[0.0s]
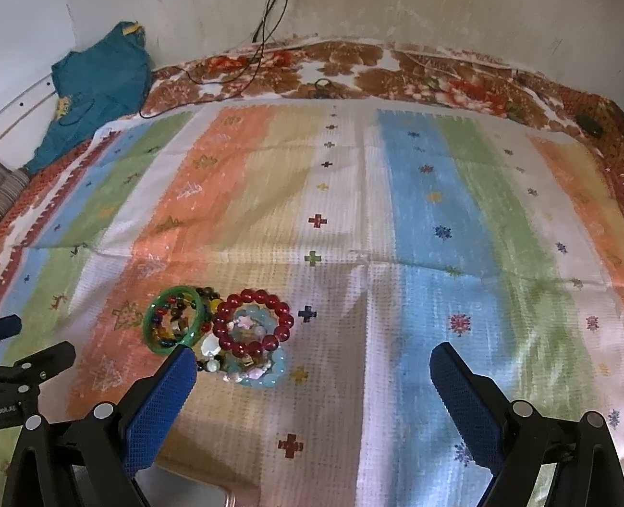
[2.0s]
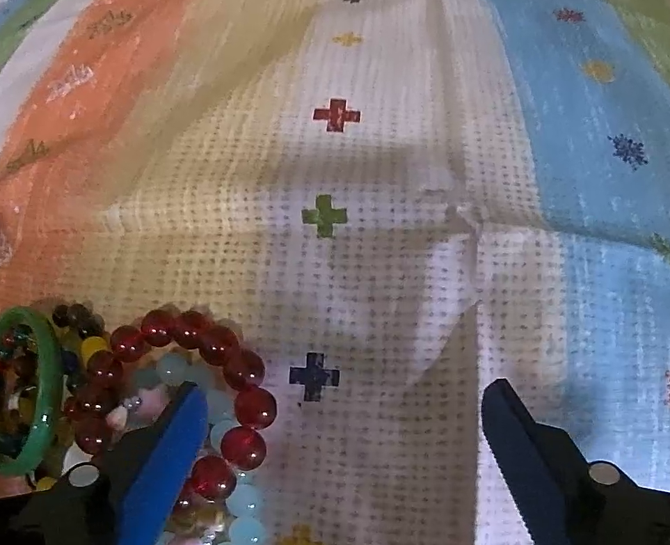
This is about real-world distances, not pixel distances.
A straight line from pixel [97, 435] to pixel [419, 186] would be 14.3 centimetres long.
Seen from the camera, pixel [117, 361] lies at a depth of 13.5 centimetres.
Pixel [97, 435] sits 11.4 centimetres from the camera.
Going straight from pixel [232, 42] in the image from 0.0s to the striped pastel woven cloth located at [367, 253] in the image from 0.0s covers 86.3 centimetres.
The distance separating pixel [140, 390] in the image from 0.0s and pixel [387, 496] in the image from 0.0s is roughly 18.0 centimetres.
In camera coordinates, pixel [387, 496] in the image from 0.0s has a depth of 14.8 centimetres.
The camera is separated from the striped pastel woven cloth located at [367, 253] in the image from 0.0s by 29.0 centimetres.
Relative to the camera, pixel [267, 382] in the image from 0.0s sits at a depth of 21.8 centimetres.
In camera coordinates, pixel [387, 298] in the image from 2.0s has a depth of 14.0 centimetres.
